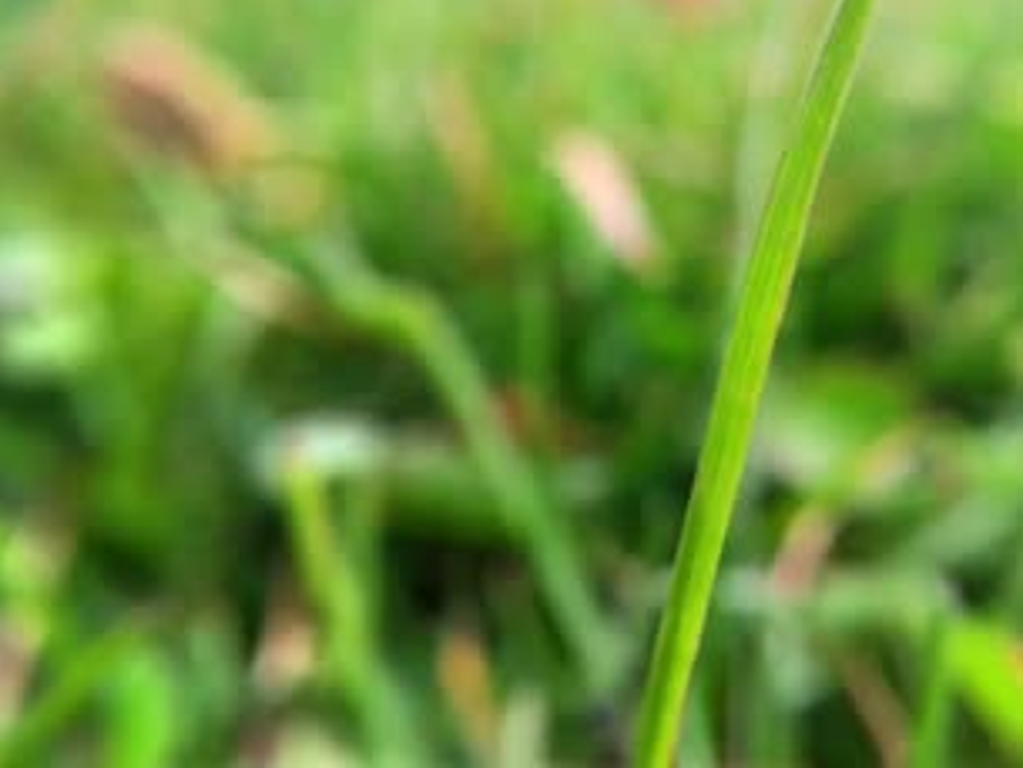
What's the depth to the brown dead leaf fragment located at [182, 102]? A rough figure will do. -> 12 in
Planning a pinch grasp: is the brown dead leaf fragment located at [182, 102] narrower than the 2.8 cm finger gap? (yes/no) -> Yes
